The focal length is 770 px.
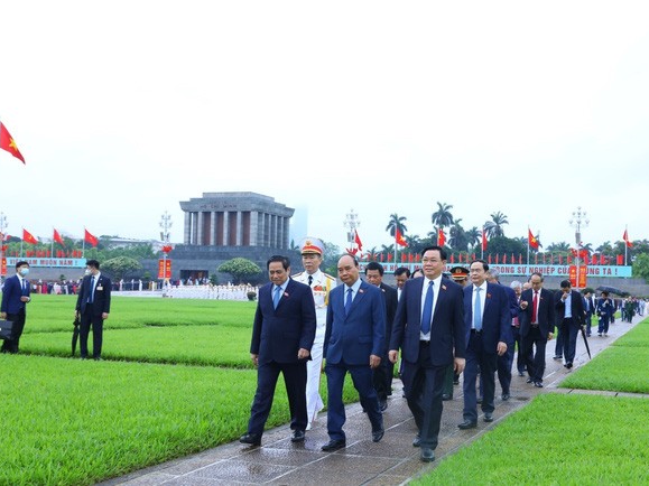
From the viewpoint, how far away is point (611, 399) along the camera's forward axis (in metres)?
9.41

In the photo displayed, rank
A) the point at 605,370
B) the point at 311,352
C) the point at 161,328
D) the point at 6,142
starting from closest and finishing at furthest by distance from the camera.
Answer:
1. the point at 311,352
2. the point at 605,370
3. the point at 161,328
4. the point at 6,142

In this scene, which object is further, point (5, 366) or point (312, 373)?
point (5, 366)

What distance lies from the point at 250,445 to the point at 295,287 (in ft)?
4.71

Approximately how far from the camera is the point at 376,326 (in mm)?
6888

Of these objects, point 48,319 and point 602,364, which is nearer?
point 602,364

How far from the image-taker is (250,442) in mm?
6659

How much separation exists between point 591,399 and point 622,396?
1.96 ft

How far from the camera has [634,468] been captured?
5630mm

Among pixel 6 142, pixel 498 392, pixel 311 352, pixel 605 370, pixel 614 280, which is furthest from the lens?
pixel 614 280

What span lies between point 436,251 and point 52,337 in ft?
38.4

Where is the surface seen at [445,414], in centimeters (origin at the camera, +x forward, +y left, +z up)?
(872, -137, -195)

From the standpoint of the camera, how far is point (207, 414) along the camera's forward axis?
7.52 m

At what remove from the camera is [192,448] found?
6.43m

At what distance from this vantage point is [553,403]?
9.12m

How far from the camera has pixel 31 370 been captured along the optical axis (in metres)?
10.7

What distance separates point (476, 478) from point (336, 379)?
5.94 ft

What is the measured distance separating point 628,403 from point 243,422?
462cm

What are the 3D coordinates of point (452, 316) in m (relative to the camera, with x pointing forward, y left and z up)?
(6.73, -1.12, -0.64)

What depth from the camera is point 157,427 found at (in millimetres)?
6696

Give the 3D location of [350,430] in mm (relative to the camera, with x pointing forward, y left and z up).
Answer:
(7586, -254, -1852)

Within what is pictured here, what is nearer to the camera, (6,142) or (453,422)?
(453,422)

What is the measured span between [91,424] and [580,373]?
853 centimetres
